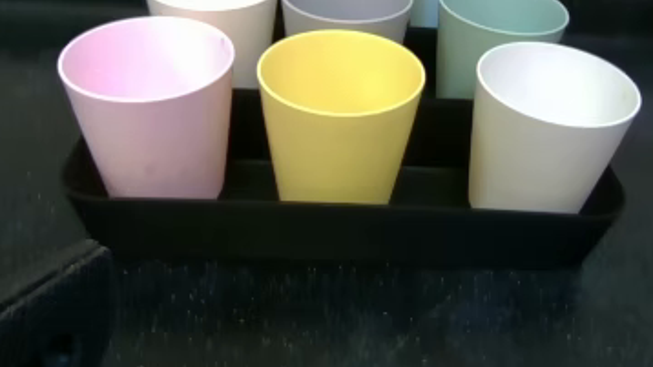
Query: If a line-scan sensor read this frame column by column starting from the right edge, which would it capture first, the white cup located at (548, 125) or the pink cup located at (148, 103)?
A: the pink cup
B: the white cup
Result: B
Query: A person stands across from the camera looking straight at it. To that person, is the pink cup located at (148, 103) on the left or right side of the white cup located at (548, 125)?
A: left
B: right
Result: B
